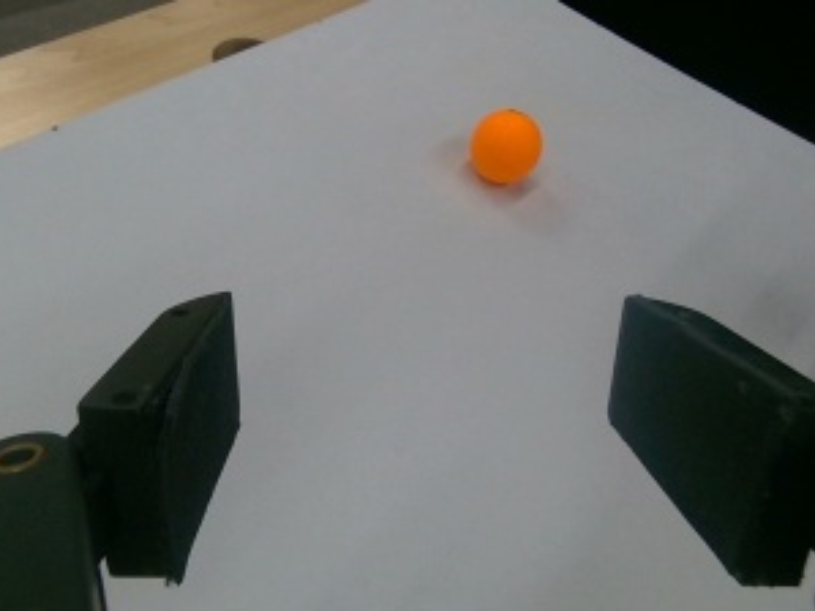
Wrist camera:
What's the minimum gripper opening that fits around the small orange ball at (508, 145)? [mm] 36 millimetres
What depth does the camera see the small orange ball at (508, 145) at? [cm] 32.1 centimetres
